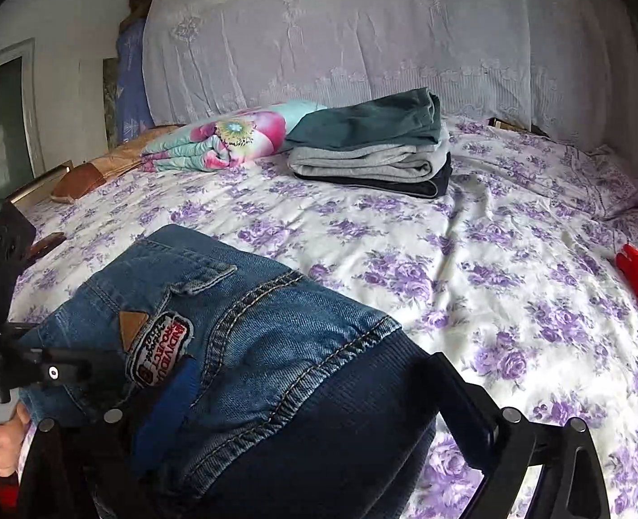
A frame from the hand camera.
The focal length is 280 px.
Could you tell me how far apart the rolled floral blanket located at 226,142 and the flowered bed located at 469,252 really are in mm? -> They're about 490mm apart.
From where this photo was taken, how far away is the rolled floral blanket located at 226,142 in mm? -> 518mm from the camera.
For this image, determine the depth of the flowered bed located at 469,252. I need it in mm. -> Approximately 266mm.
Camera-to-spot at pixel 512,348 range in mm? -> 155mm.
In this image, is the spot at pixel 281,95 over 400mm away from the camera? -> yep
What's the straight distance from the spot at pixel 512,348 over to the spot at pixel 415,281 in mm? -> approx 99mm
How far do you reckon the spot at pixel 308,71 is from the spot at pixel 490,353 in mm? -> Straight line: 903mm.
When you look at this picture and think about how far things are from the camera, which would you say is nearer, the spot at pixel 308,71 or the spot at pixel 415,281? -> Should be the spot at pixel 415,281.
